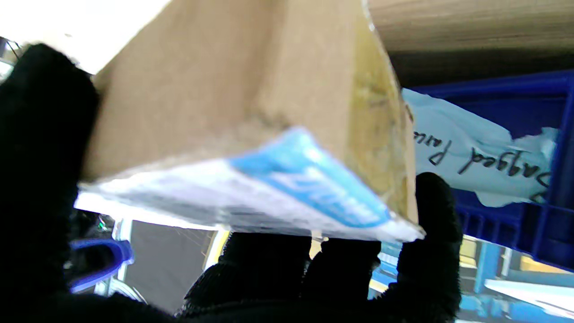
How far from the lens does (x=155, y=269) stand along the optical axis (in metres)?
0.950

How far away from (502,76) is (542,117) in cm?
5.2

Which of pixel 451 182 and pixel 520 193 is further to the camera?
pixel 451 182

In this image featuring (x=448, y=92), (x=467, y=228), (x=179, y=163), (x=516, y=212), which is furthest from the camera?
(x=448, y=92)

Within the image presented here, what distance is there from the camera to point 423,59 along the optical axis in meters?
0.226

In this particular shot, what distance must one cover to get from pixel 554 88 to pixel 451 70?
0.242 feet

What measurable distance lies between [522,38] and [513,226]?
13.4cm

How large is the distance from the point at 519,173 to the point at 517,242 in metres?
0.054

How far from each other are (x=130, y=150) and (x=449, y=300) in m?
0.116

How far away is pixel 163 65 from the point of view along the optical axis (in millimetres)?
54

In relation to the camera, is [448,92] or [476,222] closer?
[476,222]

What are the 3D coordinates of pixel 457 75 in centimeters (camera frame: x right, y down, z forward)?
(17.5, -8.6, 23.3)

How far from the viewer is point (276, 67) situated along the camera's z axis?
0.037m

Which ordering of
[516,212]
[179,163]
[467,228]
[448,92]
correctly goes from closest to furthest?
[179,163]
[516,212]
[467,228]
[448,92]

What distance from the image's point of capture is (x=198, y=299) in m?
0.095

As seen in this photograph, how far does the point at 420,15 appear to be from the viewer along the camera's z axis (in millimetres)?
176

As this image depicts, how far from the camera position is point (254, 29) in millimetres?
41

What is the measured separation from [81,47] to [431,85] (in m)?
0.620

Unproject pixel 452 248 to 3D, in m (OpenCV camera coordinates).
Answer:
(0.071, 0.033, 0.097)

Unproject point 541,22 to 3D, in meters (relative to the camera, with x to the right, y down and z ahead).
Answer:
(0.170, -0.091, 0.152)

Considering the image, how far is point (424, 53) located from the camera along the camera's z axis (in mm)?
216

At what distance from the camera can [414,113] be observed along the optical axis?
0.835 ft
